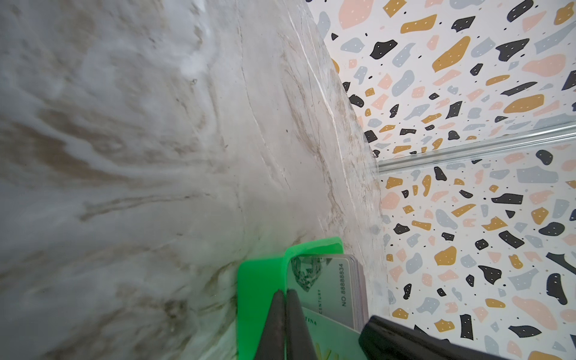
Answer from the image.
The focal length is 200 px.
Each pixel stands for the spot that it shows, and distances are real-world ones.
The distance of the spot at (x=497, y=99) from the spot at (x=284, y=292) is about 24.5 inches.
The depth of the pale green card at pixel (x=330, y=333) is 4.7 inches.
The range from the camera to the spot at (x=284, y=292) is 3.7 inches.
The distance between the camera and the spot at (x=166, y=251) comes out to 3.6 inches.
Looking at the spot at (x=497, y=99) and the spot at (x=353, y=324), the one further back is the spot at (x=497, y=99).
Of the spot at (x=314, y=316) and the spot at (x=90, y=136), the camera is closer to the spot at (x=90, y=136).
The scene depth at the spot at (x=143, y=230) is 3.4 inches.
